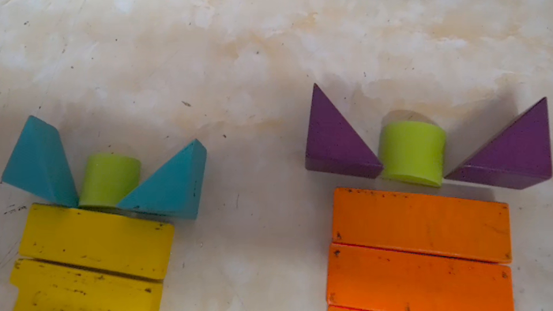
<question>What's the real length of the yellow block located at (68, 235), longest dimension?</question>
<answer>About 0.092 m.</answer>
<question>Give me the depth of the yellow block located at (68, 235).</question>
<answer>It's about 0.233 m away.</answer>
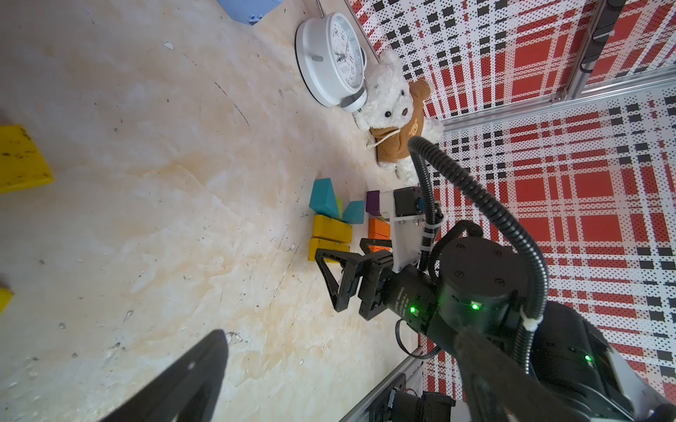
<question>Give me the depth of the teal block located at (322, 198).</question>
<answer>It's about 0.335 m away.</answer>
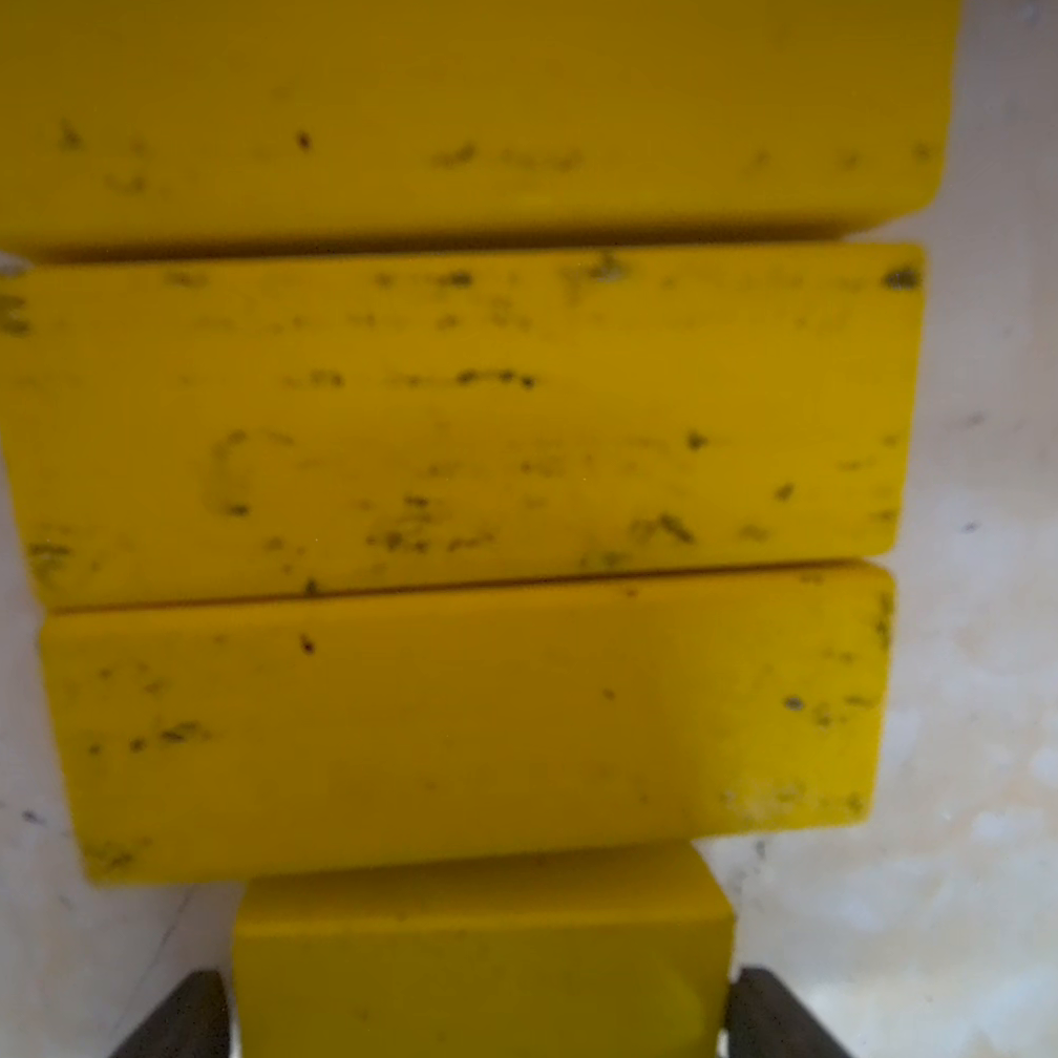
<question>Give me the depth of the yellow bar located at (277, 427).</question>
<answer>It's about 0.067 m away.</answer>
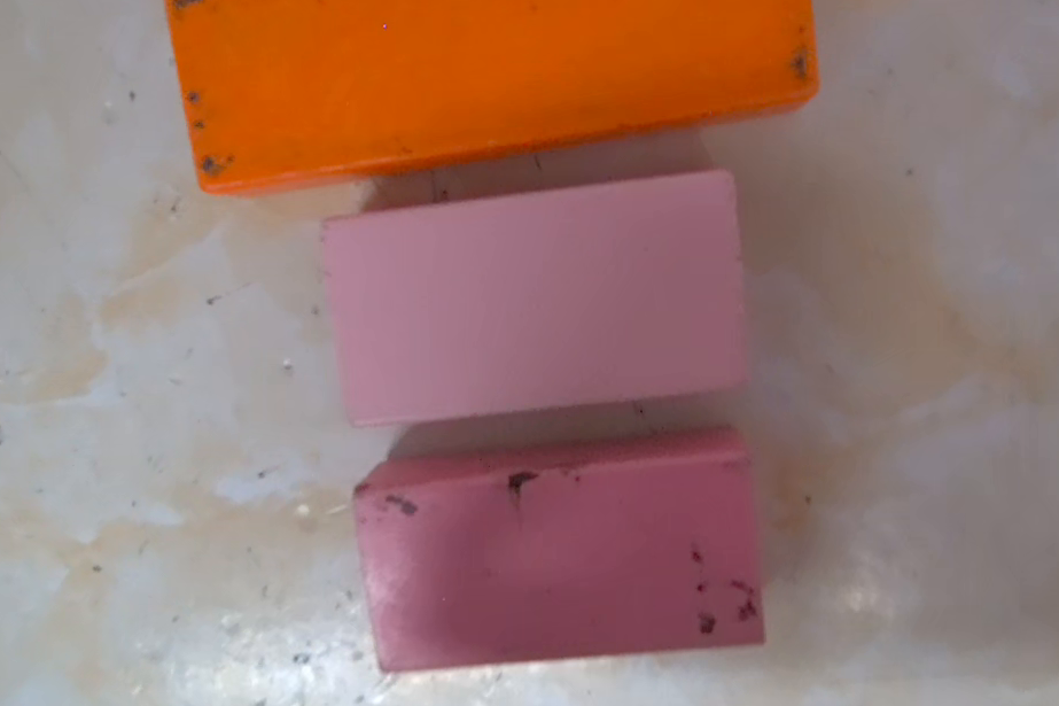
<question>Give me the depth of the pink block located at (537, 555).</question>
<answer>It's about 0.117 m away.</answer>
